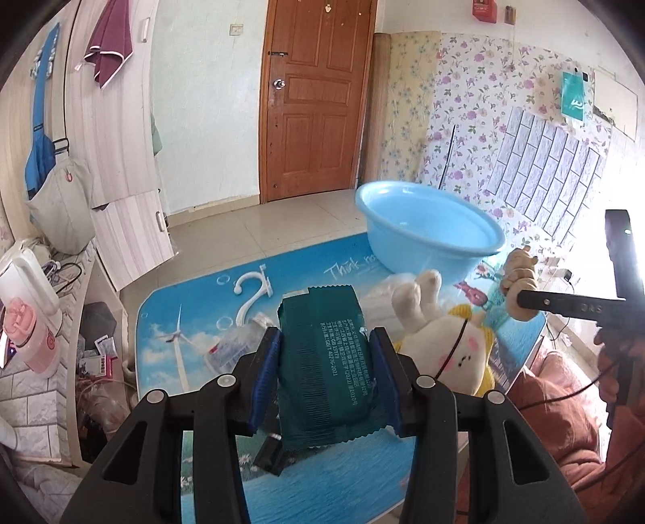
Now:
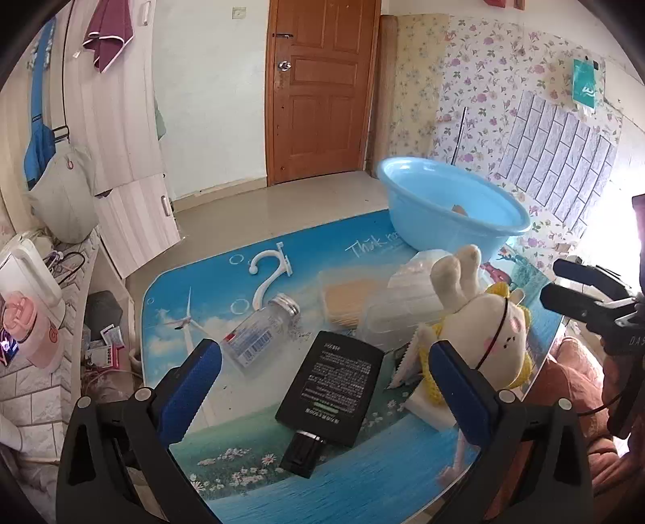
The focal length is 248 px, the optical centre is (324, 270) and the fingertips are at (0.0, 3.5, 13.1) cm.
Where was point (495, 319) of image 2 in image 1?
[450, 339]
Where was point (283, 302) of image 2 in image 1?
[261, 321]
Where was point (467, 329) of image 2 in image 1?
[423, 347]
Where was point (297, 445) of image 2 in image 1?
[269, 447]
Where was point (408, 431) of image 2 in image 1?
[372, 440]
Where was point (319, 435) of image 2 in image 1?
[288, 439]
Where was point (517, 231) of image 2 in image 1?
[493, 251]
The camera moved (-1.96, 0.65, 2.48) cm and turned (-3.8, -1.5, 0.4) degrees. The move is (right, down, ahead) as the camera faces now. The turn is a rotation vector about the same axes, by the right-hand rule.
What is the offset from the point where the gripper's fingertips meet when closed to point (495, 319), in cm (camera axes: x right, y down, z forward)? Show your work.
In image 1: (450, 339)
Lens distortion: too large to triangulate
Depth by eye ≈ 14.0 cm
Right of the camera ≈ 11.9 cm
Down from the camera ≈ 3.4 cm
From the fingertips = (right, down, depth) − fingertips = (11.9, 3.4, 14.0) − (0.0, 3.5, 13.1) = (11.9, -0.1, 0.9) cm
Is that point where the fingertips would close? no
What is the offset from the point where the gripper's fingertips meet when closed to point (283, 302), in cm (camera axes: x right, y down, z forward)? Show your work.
In image 1: (261, 321)
Lens distortion: too large to triangulate
Depth by eye ≈ 22.2 cm
Right of the camera = (x − centre x) × depth / focal length = (283 − 324) × 22.2 / 248 = -3.7 cm
Down from the camera = (y − centre y) × depth / focal length = (302 − 270) × 22.2 / 248 = 2.9 cm
From the fingertips = (right, down, depth) − fingertips = (-3.7, 2.9, 22.2) − (0.0, 3.5, 13.1) = (-3.7, -0.6, 9.1) cm
Is that point where the fingertips would close? no
